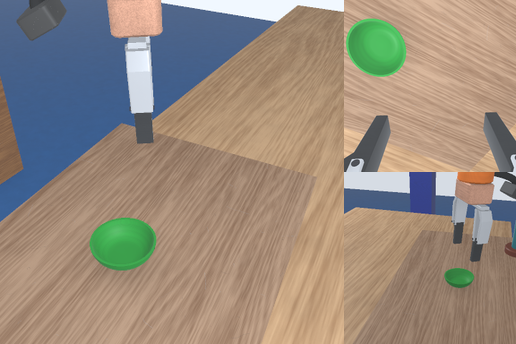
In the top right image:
> Tell me how much more distant the surface at column 457, row 159 is than the bowl at column 375, row 47.
122 mm
> Can you tell if the surface at column 426, row 164 is more than 700 mm away from the camera? (Y/N)
N
> Which of these two is further from the camera: the surface at column 408, row 11, the surface at column 411, row 122?
the surface at column 411, row 122
> In this picture, how far from the camera is the surface at column 354, row 134?
352 mm
